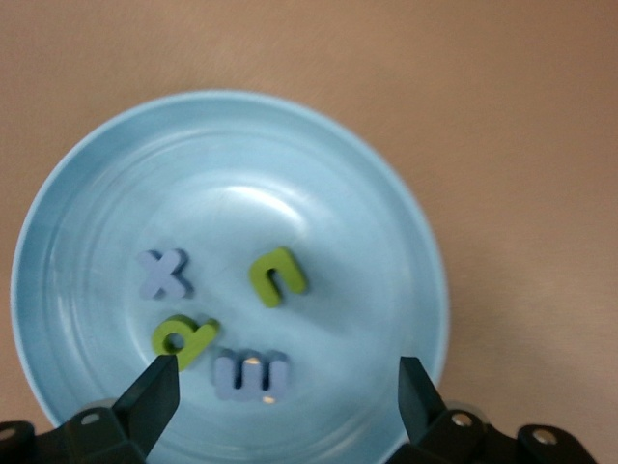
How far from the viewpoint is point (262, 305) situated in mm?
190

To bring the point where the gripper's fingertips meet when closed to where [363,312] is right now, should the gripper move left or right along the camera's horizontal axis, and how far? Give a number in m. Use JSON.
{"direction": "right", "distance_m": 0.036}

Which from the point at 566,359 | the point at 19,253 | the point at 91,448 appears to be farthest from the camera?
the point at 566,359

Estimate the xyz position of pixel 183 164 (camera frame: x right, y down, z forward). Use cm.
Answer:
(-6.2, -3.4, 18.0)

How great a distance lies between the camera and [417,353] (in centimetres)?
17.4

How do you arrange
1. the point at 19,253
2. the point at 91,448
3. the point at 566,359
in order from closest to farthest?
the point at 91,448 → the point at 19,253 → the point at 566,359

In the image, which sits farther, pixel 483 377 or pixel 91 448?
pixel 483 377

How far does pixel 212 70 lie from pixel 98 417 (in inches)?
6.06

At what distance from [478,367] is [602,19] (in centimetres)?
17.5

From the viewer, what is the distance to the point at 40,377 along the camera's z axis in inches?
7.05

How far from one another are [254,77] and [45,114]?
0.358 feet

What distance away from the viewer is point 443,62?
17.7cm

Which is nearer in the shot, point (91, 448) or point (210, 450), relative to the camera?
point (91, 448)

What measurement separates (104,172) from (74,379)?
0.11 meters

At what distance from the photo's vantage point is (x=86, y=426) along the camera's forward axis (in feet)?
0.33

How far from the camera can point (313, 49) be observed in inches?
7.05

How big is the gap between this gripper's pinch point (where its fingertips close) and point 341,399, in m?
0.04

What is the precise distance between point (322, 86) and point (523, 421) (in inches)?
7.90

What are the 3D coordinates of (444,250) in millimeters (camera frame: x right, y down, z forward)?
(66, 7, 187)

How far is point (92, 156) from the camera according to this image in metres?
0.17

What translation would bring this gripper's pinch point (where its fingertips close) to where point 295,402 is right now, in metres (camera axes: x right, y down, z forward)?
(0.002, 0.024, 0.029)

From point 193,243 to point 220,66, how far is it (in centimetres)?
8.8

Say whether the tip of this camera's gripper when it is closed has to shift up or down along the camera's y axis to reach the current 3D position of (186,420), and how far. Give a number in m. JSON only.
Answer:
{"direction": "down", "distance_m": 0.035}

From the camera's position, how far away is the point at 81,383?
0.19 metres

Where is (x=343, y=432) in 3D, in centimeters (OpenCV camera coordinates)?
(1.6, 9.8, 18.7)

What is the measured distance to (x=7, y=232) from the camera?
0.20 meters

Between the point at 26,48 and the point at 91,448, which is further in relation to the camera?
the point at 26,48
